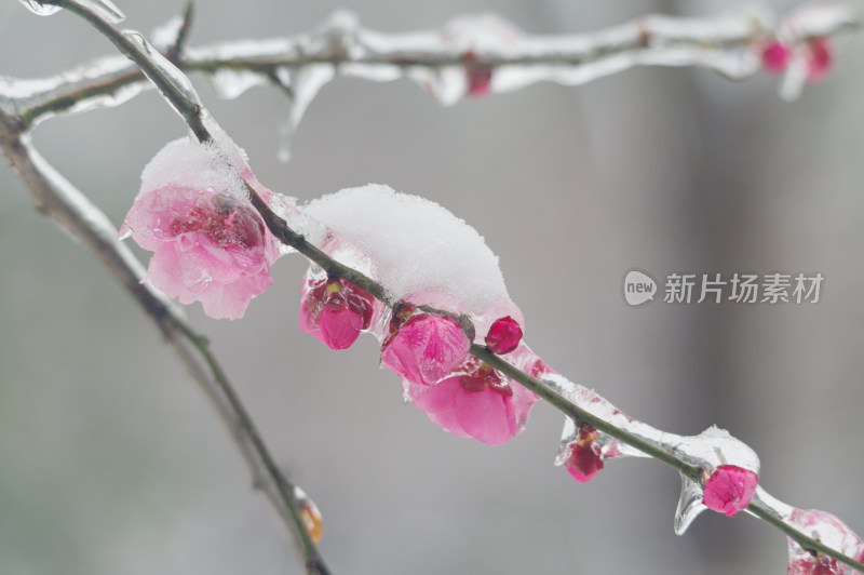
Of the point at <2, 137> and the point at <431, 331>, the camera is closer to the point at <431, 331>.
The photo places the small pink bud at <423, 346> at a depth of 89 mm.
The distance from the camera to the point at <432, 275> comes out to 95 mm.
The z-distance from the camera to the point at <481, 398> is 101 mm.
Taking depth into account, the small pink bud at <423, 346> and the point at <432, 275> are 12 mm apart.
Between the point at <481, 398> and the point at <2, 137>, the distance is 93 mm.
